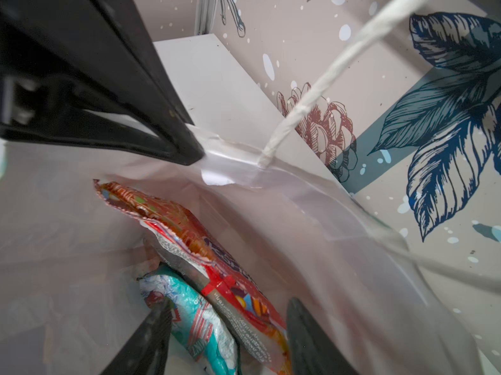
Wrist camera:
[request] The teal snack is the target. How far do I shift sideways and vertically to align?
[reply] Left 3.1 centimetres / down 13.1 centimetres
[request] With 3.3 centimetres more along my pointing direction, would I still be short of the large red packet? Write 1 for yes and 0 for no.
[reply] 1
[request] The large red packet right of the gripper? Write 1 for yes and 0 for no.
[reply] 0
[request] Range to the teal snack?
[reply] Around 21.7 centimetres
